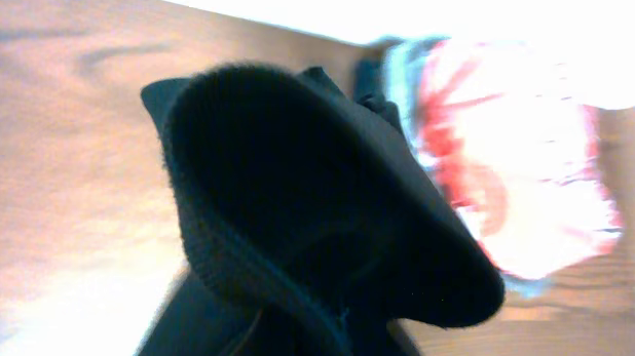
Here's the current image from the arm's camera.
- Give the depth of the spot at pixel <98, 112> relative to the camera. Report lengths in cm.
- about 34.8 cm
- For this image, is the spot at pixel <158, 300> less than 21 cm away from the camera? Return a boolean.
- false
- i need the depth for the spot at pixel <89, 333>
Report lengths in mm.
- about 311 mm
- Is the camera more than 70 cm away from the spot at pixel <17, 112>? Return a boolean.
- false
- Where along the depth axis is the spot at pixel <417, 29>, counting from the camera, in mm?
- about 400 mm
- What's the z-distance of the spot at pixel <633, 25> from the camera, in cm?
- about 37.3 cm
